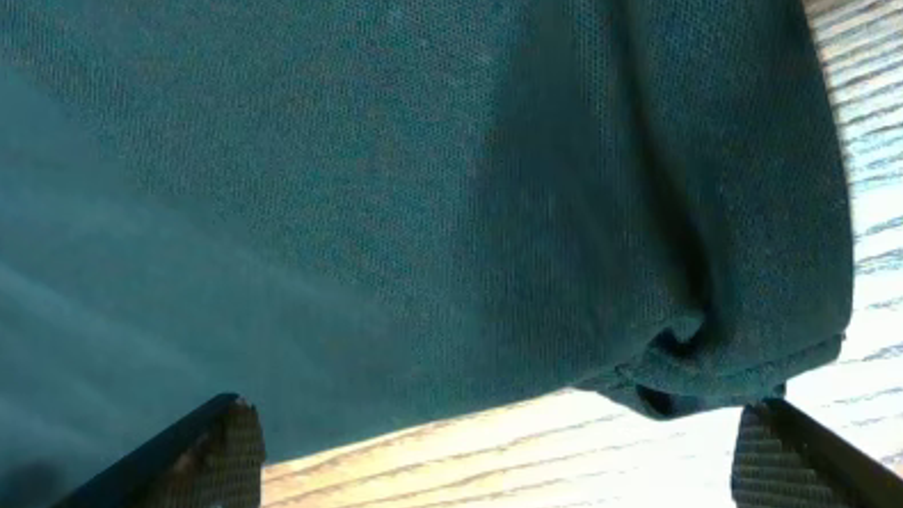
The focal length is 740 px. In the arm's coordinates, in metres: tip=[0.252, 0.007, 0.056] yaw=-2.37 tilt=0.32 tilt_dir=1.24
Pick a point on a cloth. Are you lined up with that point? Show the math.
Cloth: pixel (302, 97)
Spot straight below the gripper: (591, 172)
Offset right in the image ≈ -0.064 m
Offset up in the image ≈ 0.005 m
Image right, in the arm's axes = (cos(yaw), sin(yaw)) = (cos(-2.37), sin(-2.37)) = (-0.717, -0.697)
Image up, in the arm's axes = (-sin(yaw), cos(yaw)) = (0.697, -0.717)
Move = offset right × image right + offset up × image up = -0.064 × (-0.717, -0.697) + 0.005 × (0.697, -0.717) = (0.049, 0.041) m
New position = tip + move = (0.252, 0.007) + (0.049, 0.041) = (0.301, 0.048) m
Length of the move = √(0.049² + 0.041²) = 0.064 m
Lined up (within 0.02 m)? 0.064 ≥ 0.02, so no
